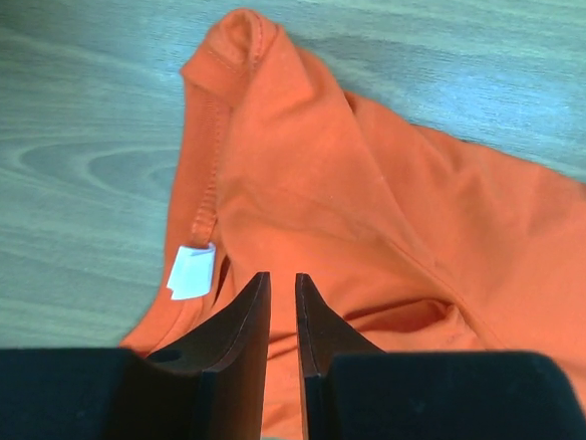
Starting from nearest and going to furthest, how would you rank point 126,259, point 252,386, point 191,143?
point 252,386 → point 191,143 → point 126,259

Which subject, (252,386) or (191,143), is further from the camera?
(191,143)

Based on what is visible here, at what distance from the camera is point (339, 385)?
3.2 centimetres

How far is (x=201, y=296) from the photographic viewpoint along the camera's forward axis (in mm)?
212

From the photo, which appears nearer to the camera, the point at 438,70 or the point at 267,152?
the point at 267,152

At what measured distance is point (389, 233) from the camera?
0.580 ft

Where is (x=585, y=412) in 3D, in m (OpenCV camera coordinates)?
(0.184, 0.121, 0.238)

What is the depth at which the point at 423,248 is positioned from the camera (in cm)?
18.5

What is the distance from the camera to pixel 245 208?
0.18 m

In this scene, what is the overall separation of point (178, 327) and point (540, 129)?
8.76 inches

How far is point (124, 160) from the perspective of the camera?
207 mm

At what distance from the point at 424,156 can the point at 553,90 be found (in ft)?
0.24

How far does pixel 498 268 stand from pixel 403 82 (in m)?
0.11

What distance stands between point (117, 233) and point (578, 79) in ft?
0.81

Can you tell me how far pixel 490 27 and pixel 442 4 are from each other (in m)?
0.03

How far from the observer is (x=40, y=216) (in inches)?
8.61

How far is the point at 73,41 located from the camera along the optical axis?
189 millimetres

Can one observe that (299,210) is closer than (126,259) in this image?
Yes

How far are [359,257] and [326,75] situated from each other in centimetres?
9.0

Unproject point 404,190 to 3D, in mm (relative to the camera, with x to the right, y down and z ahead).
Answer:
(53, -14, 184)

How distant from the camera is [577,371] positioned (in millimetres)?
226

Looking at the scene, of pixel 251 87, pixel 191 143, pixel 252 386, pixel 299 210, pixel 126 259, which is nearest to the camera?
pixel 252 386

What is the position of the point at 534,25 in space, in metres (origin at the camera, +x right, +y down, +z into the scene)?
(0.110, -0.088, 0.178)
